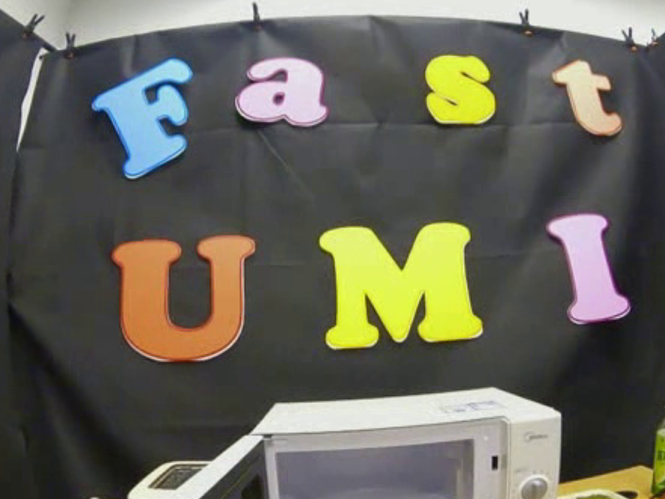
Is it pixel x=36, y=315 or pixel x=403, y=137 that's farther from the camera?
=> pixel x=403, y=137
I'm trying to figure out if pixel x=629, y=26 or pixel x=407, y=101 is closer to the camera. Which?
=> pixel x=407, y=101
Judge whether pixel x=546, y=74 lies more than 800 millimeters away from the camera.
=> yes
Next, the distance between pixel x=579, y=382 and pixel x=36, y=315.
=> about 1192 millimeters
